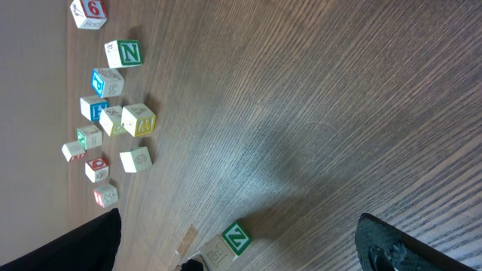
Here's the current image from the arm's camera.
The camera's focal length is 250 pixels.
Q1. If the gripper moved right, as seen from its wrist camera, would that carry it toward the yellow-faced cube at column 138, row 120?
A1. no

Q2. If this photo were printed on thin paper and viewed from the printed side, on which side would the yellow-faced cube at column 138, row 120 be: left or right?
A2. left

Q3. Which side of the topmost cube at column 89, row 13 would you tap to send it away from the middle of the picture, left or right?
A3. right

